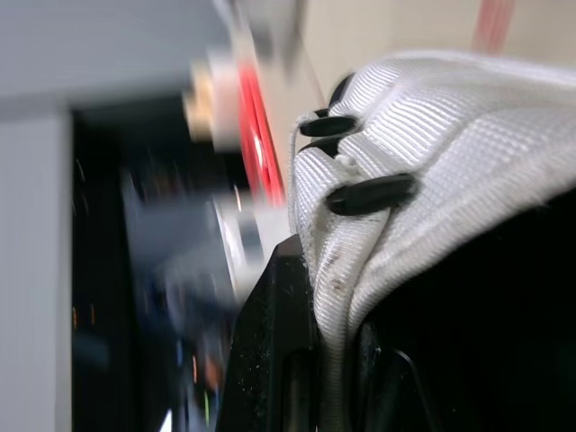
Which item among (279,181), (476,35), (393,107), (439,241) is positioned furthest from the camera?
(279,181)

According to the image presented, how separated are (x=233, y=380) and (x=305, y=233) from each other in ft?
0.09

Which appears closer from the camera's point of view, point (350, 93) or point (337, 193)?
point (337, 193)

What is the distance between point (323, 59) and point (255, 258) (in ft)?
0.58

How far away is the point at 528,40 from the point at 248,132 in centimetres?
38.6

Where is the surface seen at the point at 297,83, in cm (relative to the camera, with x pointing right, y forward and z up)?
(0.7, 31.8, 12.0)

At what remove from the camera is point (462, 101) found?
0.06 meters

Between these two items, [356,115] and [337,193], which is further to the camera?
[356,115]

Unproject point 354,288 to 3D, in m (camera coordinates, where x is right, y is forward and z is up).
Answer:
(0.011, 0.058, -0.012)

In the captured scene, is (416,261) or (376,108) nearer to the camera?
(416,261)

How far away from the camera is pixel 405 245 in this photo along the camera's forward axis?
5.5 cm

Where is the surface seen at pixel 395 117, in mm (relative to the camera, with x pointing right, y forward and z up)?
(22, 73, 20)

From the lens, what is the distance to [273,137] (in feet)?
1.40

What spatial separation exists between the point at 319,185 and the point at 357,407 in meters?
0.04

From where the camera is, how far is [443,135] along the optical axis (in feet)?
0.20

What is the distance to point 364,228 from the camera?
0.06 metres

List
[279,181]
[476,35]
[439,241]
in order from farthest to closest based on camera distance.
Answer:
1. [279,181]
2. [476,35]
3. [439,241]

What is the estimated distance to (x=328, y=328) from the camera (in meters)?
0.06

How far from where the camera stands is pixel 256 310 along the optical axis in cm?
6.1

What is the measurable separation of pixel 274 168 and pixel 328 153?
34.2 centimetres

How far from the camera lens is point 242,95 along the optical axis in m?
0.47

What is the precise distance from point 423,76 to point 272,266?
0.175ft

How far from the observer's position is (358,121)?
0.09 meters
